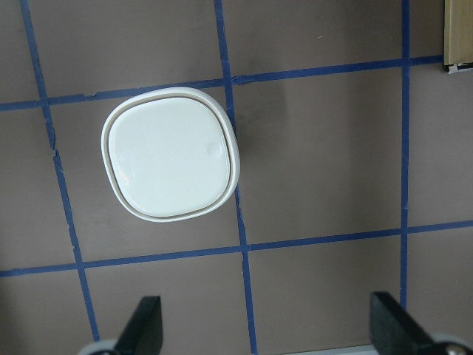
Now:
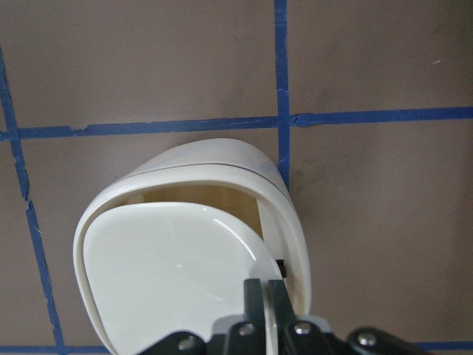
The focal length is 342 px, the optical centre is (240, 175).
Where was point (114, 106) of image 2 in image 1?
[114, 78]
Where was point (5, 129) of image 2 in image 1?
[38, 99]
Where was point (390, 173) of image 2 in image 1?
[300, 112]
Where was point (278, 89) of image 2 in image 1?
[222, 60]
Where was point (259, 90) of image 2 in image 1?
[210, 62]
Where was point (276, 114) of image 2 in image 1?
[222, 77]
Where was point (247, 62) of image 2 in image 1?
[200, 44]
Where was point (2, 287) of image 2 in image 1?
[35, 218]
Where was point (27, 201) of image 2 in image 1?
[54, 150]
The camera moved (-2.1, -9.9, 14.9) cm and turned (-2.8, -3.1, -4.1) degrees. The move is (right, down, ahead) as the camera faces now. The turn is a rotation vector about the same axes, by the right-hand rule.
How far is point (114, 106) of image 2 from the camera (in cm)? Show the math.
In image 1: (114, 78)
Lens distortion: small
With the camera's turn undone = (114, 78) rotated by (2.8, 3.1, 4.1) degrees = (141, 53)
Disparity in y = 53 - 106 = -53 px
Pixels from centre = 53 - 175 = -122 px
Depth = (focal length × move down - pixels from centre × move ahead) / disparity = (342 × (-9.9) - (-122) × 14.9) / (-53) = (-3385.8 - (-1817.8)) / (-53) = -1568 / (-53) = 29.6 cm
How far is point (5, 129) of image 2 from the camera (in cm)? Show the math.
In image 1: (38, 99)
Lens distortion: small
With the camera's turn undone = (38, 99) rotated by (2.8, 3.1, 4.1) degrees = (66, 70)
Disparity in x = 66 - 5 = 61 px
Pixels from centre = 66 - 240 = -174 px
Depth = (focal length × move right - pixels from centre × move ahead) / disparity = (342 × (-2.1) - (-174) × 14.9) / 61 = (-718.2 - (-2592.6)) / 61 = 1874.4 / 61 = 30.7 cm
